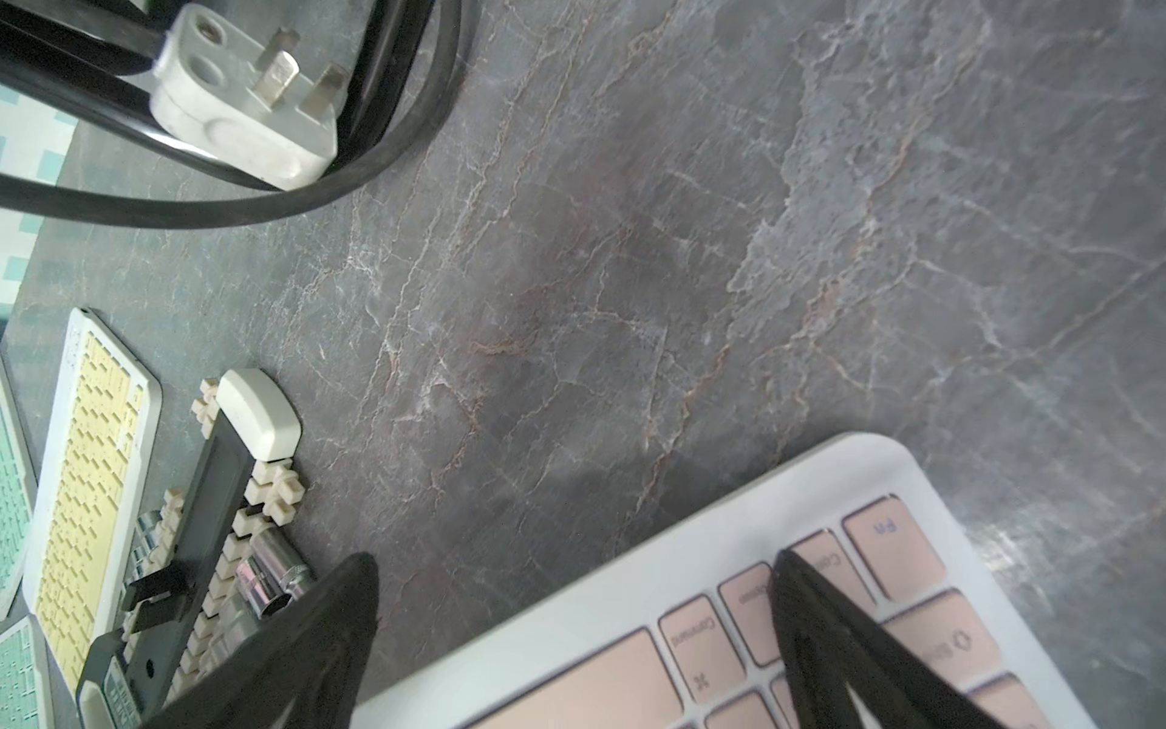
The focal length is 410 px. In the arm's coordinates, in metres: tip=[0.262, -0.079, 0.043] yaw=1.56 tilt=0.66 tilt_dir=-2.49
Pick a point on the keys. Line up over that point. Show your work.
Keys: pixel (568, 681)
Where the gripper would land: (628, 529)
Offset right in the picture ≈ -0.005 m
Offset up in the picture ≈ -0.025 m
Picture right, in the arm's axes = (cos(yaw), sin(yaw)) = (cos(1.56), sin(1.56)) = (0.011, 1.000)
Picture up, in the arm's axes = (-sin(yaw), cos(yaw)) = (-1.000, 0.011)
Move = offset right × picture right + offset up × picture up = -0.005 × (0.011, 1.000) + (-0.025) × (-1.000, 0.011) = (0.025, -0.005) m
Target = tip + move = (0.262, -0.079) + (0.025, -0.005) = (0.287, -0.084) m
Length of the move = √(0.025² + (-0.005)²) = 0.025 m
Already lined up (within 0.02 m)? 0.025 ≥ 0.02, so no
